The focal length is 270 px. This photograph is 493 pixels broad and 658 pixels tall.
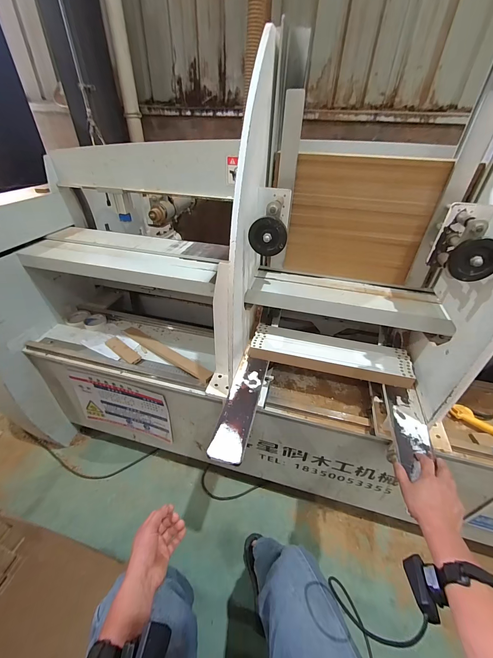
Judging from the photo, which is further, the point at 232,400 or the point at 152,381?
the point at 152,381

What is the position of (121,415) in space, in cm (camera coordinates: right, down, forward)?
(-48.6, 33.2, 104.6)

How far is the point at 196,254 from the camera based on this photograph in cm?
86.3

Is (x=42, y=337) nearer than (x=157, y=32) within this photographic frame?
Yes

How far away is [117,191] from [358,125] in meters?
1.790

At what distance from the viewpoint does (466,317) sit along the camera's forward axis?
1.813 feet

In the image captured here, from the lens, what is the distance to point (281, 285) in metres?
0.739

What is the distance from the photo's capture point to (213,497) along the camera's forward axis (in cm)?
107.7

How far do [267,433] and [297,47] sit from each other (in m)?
0.976

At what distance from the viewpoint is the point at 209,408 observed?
36.14 inches

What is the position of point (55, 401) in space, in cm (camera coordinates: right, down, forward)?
(-77.4, 29.2, 109.0)

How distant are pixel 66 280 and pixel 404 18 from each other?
2427 mm

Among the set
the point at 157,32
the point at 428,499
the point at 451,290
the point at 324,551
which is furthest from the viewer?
the point at 157,32

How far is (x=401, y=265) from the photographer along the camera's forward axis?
0.711 m

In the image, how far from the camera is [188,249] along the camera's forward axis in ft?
2.958

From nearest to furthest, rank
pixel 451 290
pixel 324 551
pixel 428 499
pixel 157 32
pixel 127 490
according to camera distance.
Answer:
pixel 428 499
pixel 451 290
pixel 324 551
pixel 127 490
pixel 157 32

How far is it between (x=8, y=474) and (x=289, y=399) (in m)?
1.220

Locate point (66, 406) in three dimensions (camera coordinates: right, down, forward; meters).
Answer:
(-0.746, 0.318, 1.114)

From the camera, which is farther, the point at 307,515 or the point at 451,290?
the point at 307,515

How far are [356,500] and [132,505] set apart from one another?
0.836m

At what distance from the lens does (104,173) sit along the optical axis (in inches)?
35.31

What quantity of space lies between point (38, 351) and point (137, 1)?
2.336m

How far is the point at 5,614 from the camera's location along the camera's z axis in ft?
2.352
